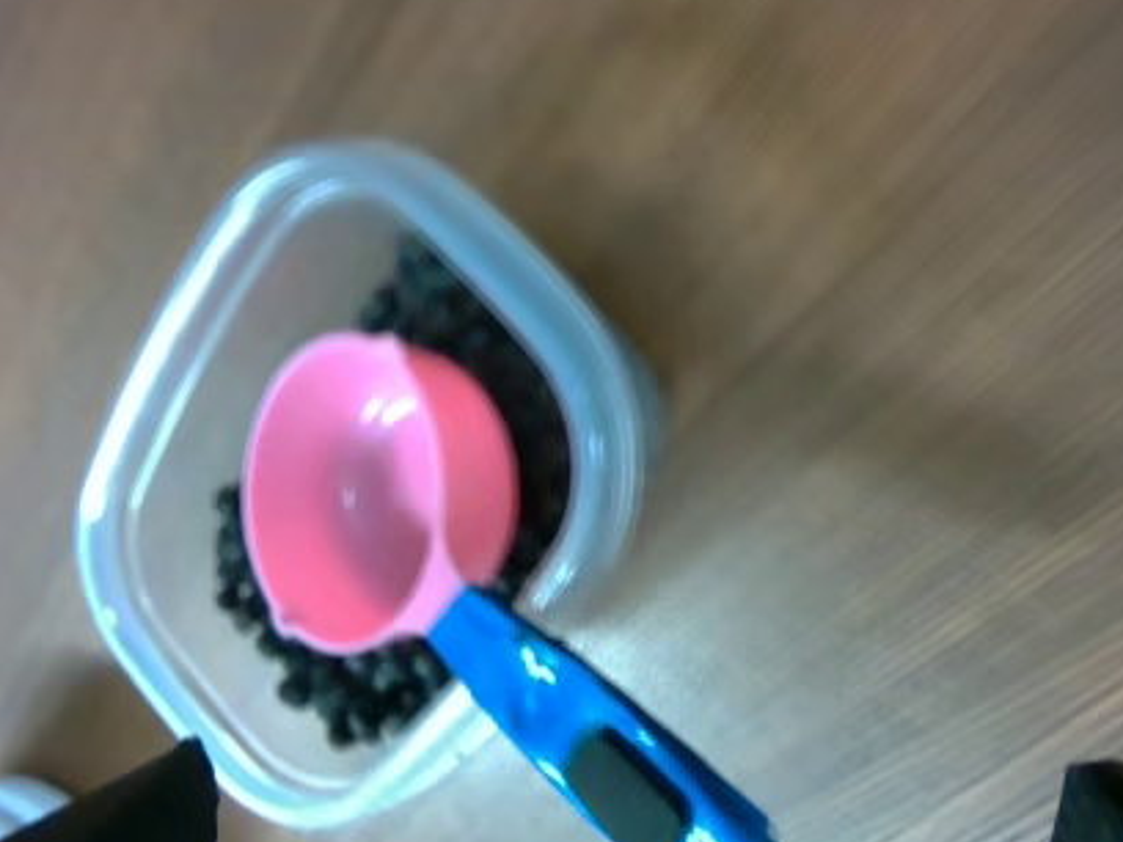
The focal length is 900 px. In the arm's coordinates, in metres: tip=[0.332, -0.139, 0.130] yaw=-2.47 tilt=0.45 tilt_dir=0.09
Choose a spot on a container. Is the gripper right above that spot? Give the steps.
Container: pixel (293, 254)
Where the gripper would land: (864, 515)
Error right in the image ≈ -0.123 m
Error up in the image ≈ 0.063 m
Image right, in the arm's axes = (cos(yaw), sin(yaw)) = (cos(-2.47), sin(-2.47)) = (-0.783, -0.622)
Image up, in the arm's axes = (-sin(yaw), cos(yaw)) = (0.622, -0.783)
Move = error right * image right + error up * image up = -0.123 * (-0.783, -0.622) + 0.063 * (0.622, -0.783) = (0.135, 0.027) m
New position = tip + move = (0.332, -0.139) + (0.135, 0.027) = (0.467, -0.112) m
Length of the move = sqrt(0.135^2 + 0.027^2) = 0.138 m
Lined up (within 0.02 m)? 0.138 >= 0.02, so no
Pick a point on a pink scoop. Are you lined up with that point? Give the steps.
Pink scoop: pixel (378, 471)
Where the gripper would land: (864, 515)
Error right in the image ≈ -0.115 m
Error up in the image ≈ 0.010 m
Image right, in the arm's axes = (cos(yaw), sin(yaw)) = (cos(-2.47), sin(-2.47)) = (-0.783, -0.622)
Image up, in the arm's axes = (-sin(yaw), cos(yaw)) = (0.622, -0.783)
Move = error right * image right + error up * image up = -0.115 * (-0.783, -0.622) + 0.010 * (0.622, -0.783) = (0.096, 0.064) m
New position = tip + move = (0.332, -0.139) + (0.096, 0.064) = (0.428, -0.075) m
Length of the move = sqrt(0.096^2 + 0.064^2) = 0.115 m
Lined up (within 0.02 m)? 0.115 >= 0.02, so no
